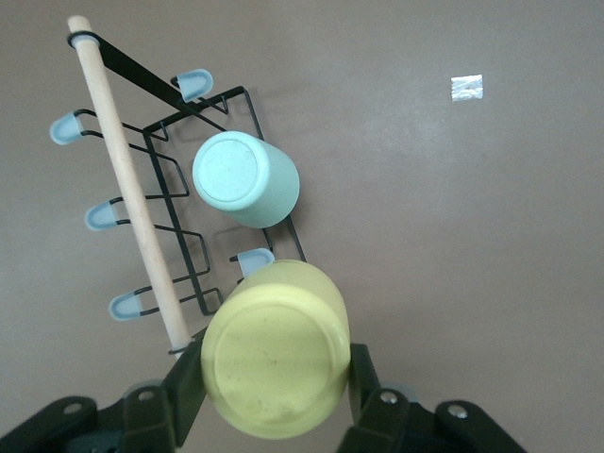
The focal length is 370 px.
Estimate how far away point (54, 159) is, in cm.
45.0
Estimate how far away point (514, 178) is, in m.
0.361
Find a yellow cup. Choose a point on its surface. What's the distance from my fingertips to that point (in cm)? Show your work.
Where the fingertips would meet: at (280, 360), depth ≈ 16.4 cm
Yellow cup: at (275, 360), depth ≈ 13.5 cm
Forward = object depth - fingertip depth = 13.5 - 16.4 = -2.9 cm
Right of the fingertips ≈ 0.0 cm
Down from the fingertips ≈ -1.1 cm
Total distance = √(forward² + right² + down²) = √((-2.9)² + 0.0² + (-1.1)²) = 3.1 cm
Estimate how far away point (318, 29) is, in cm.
38.9
